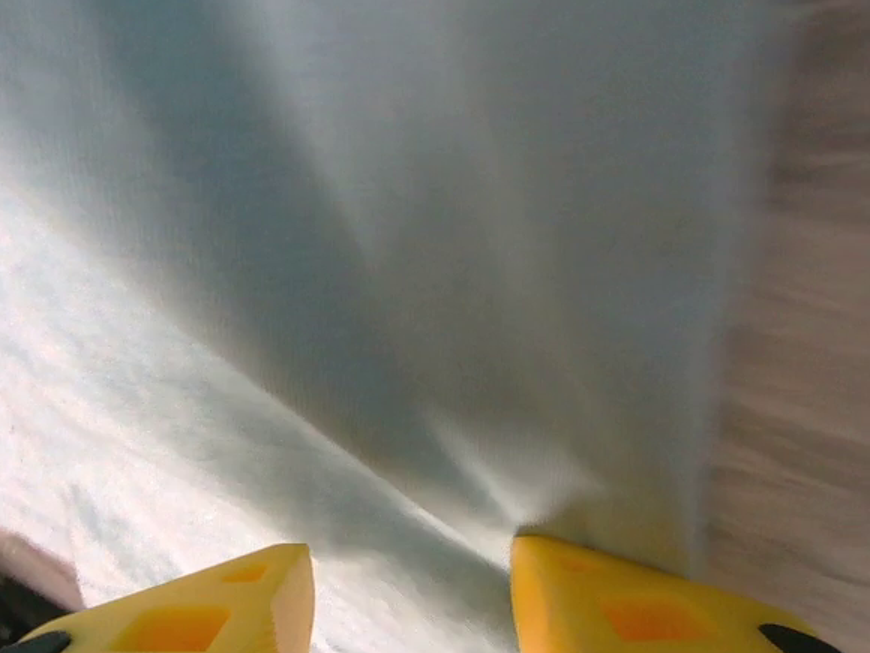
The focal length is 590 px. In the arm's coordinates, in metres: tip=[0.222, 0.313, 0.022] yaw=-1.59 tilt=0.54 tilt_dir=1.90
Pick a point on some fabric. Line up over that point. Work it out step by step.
Fabric: pixel (350, 270)
Spot straight below the gripper: (441, 522)
Gap right in the picture ≈ -0.014 m
Gap up in the picture ≈ 0.046 m
Picture right, in the arm's axes = (cos(yaw), sin(yaw)) = (cos(-1.59), sin(-1.59)) = (-0.019, -1.000)
Picture up, in the arm's axes = (-sin(yaw), cos(yaw)) = (1.000, -0.019)
Move = gap right × picture right + gap up × picture up = -0.014 × (-0.019, -1.000) + 0.046 × (1.000, -0.019) = (0.046, 0.013) m
New position = tip + move = (0.222, 0.313) + (0.046, 0.013) = (0.268, 0.326) m
Distance to move = √(0.046² + 0.013²) = 0.048 m
Lined up before moving (within 0.02 m)? 0.048 ≥ 0.02, so no
